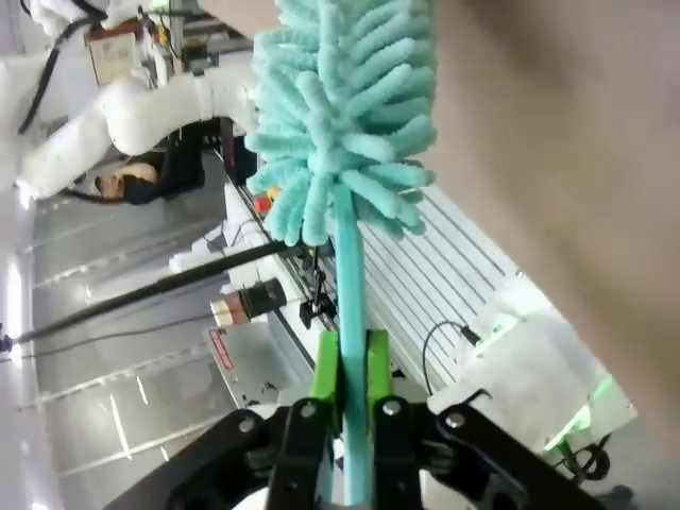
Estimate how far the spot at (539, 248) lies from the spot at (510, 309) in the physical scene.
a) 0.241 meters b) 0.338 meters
a
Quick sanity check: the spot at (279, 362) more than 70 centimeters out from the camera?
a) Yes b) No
a
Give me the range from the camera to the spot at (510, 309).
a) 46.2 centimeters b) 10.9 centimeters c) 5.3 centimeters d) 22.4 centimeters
a
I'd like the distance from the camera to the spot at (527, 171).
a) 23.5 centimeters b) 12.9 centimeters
a
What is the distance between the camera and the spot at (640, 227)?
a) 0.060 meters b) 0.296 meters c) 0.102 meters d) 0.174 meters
d
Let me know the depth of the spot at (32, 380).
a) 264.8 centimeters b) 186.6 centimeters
a
